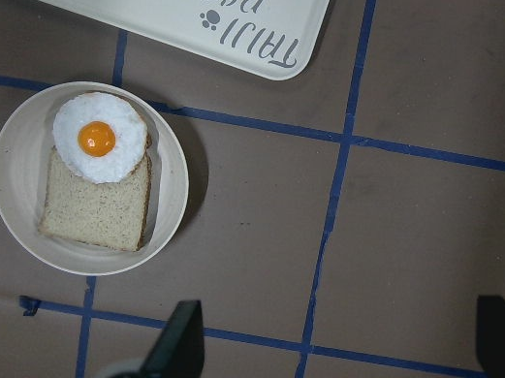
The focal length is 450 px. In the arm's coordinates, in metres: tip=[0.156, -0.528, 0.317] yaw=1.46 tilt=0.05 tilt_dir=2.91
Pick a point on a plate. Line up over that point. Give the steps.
Plate: pixel (24, 144)
Going straight down, the gripper lands at: (314, 182)
Error right in the picture ≈ -0.297 m
Error up in the picture ≈ 0.046 m
Picture right, in the arm's axes = (cos(yaw), sin(yaw)) = (cos(1.46), sin(1.46)) = (0.111, 0.994)
Picture up, in the arm's axes = (-sin(yaw), cos(yaw)) = (-0.994, 0.111)
Move = error right · picture right + error up · picture up = -0.297 · (0.111, 0.994) + 0.046 · (-0.994, 0.111) = (-0.079, -0.290) m
Target = tip + move = (0.156, -0.528) + (-0.079, -0.290) = (0.077, -0.818) m
Distance to move = √((-0.079)² + (-0.290)²) = 0.301 m
Lined up before the move (within 0.02 m)? 0.301 ≥ 0.02, so no
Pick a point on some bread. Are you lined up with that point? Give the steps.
Bread: pixel (104, 215)
Going straight down, the gripper lands at: (314, 182)
Error right in the picture ≈ -0.217 m
Error up in the picture ≈ -0.028 m
Picture right, in the arm's axes = (cos(yaw), sin(yaw)) = (cos(1.46), sin(1.46)) = (0.111, 0.994)
Picture up, in the arm's axes = (-sin(yaw), cos(yaw)) = (-0.994, 0.111)
Move = error right · picture right + error up · picture up = -0.217 · (0.111, 0.994) + (-0.028) · (-0.994, 0.111) = (0.004, -0.219) m
Target = tip + move = (0.156, -0.528) + (0.004, -0.219) = (0.160, -0.747) m
Distance to move = √(0.004² + (-0.219)²) = 0.219 m
Lined up (within 0.02 m)? 0.219 ≥ 0.02, so no
